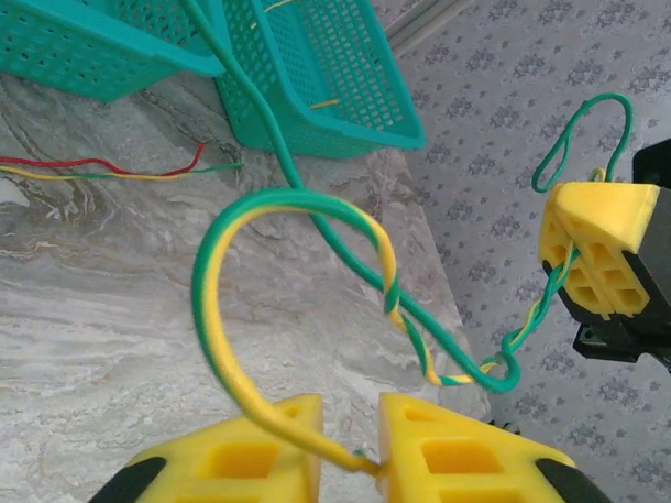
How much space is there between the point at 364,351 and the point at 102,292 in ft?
0.898

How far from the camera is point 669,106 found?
58.2 centimetres

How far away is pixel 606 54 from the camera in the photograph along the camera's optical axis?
63.0 centimetres

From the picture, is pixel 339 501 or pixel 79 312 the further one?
pixel 339 501

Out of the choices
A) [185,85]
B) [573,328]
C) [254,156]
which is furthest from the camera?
[573,328]

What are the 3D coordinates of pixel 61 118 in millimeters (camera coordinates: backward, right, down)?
(-308, -195, -94)

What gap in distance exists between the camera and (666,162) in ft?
0.789

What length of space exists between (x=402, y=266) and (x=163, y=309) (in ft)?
1.182

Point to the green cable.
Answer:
[261,107]

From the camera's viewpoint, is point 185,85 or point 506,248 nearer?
point 185,85

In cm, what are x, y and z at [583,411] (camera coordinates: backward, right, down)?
(-64.2, 37.8, 24.3)

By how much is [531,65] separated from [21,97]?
69.7 centimetres

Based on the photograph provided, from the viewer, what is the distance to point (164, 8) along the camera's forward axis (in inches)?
13.20

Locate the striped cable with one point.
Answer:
(209,304)

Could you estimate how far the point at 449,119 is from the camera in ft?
2.570

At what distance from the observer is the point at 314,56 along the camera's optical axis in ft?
1.994

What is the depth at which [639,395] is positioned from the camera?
60.0 centimetres

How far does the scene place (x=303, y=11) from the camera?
0.614m

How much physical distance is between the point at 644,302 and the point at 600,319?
0.030 meters
